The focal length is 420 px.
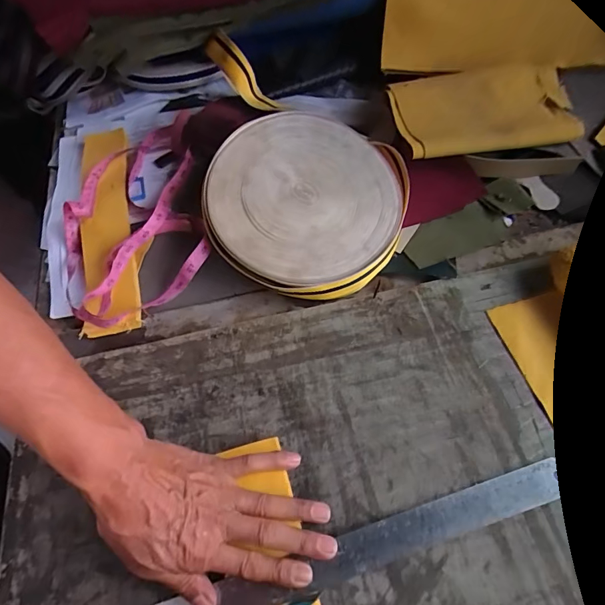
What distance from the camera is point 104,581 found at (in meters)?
0.319

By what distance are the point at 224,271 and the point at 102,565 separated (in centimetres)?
28.2

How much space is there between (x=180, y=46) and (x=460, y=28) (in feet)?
1.502

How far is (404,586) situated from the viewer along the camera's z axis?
0.310m

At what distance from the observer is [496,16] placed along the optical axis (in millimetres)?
683

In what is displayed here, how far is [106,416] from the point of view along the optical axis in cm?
28.0

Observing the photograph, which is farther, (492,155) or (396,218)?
(492,155)

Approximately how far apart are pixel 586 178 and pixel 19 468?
0.697 m

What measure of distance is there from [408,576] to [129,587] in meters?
0.209

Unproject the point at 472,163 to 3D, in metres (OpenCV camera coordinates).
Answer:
(0.215, -0.176, 0.530)

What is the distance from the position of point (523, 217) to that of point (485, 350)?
211mm

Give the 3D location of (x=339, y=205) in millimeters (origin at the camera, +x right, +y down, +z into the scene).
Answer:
(41, -107, 461)

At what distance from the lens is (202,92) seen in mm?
653

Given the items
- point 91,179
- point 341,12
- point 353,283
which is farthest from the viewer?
point 341,12

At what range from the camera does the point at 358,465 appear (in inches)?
13.90

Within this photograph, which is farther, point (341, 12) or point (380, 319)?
point (341, 12)

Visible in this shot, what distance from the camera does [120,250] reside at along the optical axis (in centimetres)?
45.8

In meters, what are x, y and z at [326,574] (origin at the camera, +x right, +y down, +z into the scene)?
(0.018, 0.203, 0.312)

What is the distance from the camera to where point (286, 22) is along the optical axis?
1.931 ft

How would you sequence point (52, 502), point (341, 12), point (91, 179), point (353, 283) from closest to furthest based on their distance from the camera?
point (52, 502) < point (353, 283) < point (91, 179) < point (341, 12)

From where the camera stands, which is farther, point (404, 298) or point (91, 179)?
point (91, 179)

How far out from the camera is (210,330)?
42.4cm

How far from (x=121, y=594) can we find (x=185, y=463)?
0.105m
